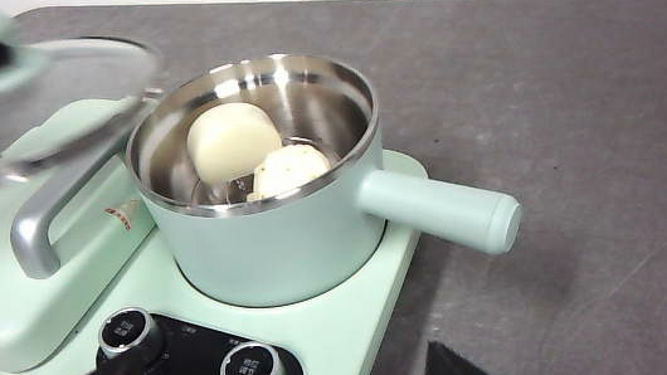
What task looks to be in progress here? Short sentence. The lid is being taken off or put on a pot with food in it.
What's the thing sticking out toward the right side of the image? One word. Handle
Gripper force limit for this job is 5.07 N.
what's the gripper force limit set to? 5.07 N
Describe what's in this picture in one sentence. A mint-green pot with two pale rounded food items inside sits on a matching appliance with control knobs, with a blurry glass lid at the upper left.
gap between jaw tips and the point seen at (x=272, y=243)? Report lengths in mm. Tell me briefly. Approximately 188 mm.
